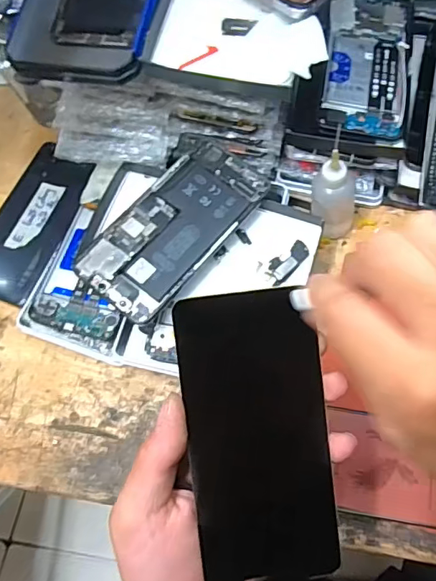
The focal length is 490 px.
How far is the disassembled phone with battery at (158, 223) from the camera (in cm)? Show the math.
Edge pixels: (232, 157), (102, 296)
Physical span ≈ 15.1 cm
Apparent span = √((232 − 102)² + (296 − 157)²) = 190 px
Distance from the camera = focal length × physical span ÷ apparent span = 490 × 15.1 ÷ 190 = 38.9 cm
